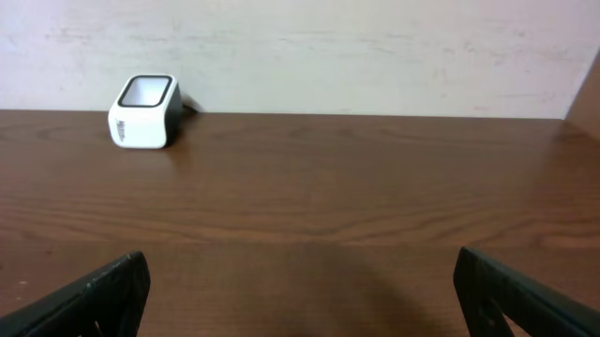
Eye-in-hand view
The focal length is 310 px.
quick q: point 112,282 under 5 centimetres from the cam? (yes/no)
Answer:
no
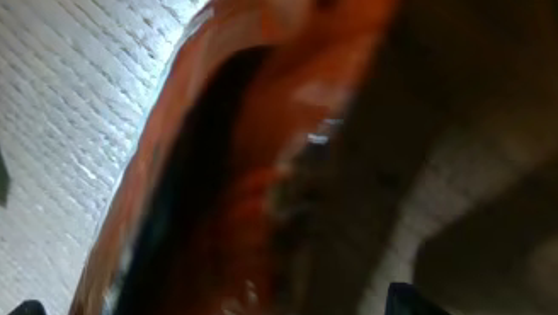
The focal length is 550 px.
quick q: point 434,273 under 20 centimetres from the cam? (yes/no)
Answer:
yes
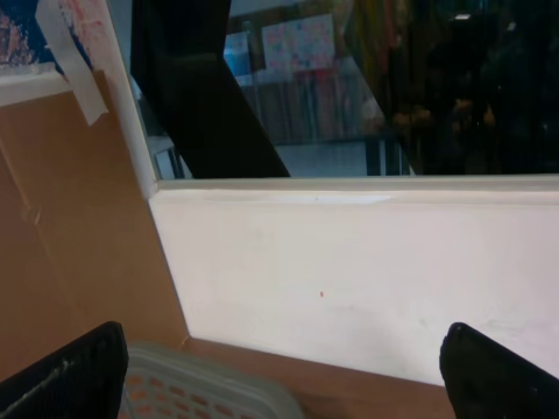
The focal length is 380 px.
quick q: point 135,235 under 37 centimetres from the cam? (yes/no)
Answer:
no
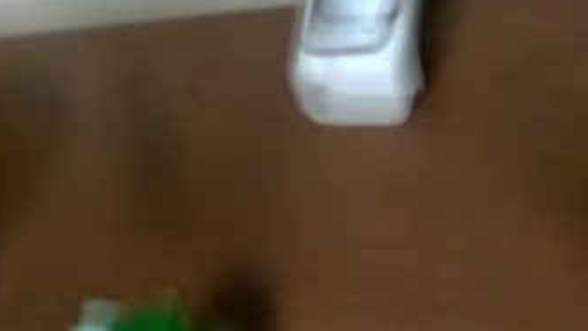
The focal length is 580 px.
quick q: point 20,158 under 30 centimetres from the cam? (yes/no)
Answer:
no
